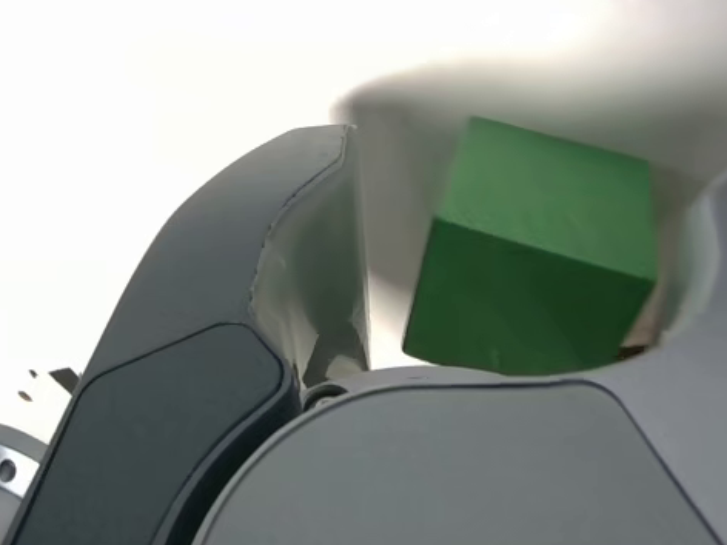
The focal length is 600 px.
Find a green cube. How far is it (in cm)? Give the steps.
Pixel: (538, 256)
Edge pixels: (428, 233), (653, 286)
Size in the image = √((653 - 428)² + (286 - 233)²) = 231 px
Actual size ≈ 3.8 cm
Distance = focal length × actual size / size in the image = 600 × 3.8 / 231 = 9.9 cm
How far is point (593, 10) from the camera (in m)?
0.118
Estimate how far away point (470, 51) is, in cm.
13.1
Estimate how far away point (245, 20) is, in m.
0.145
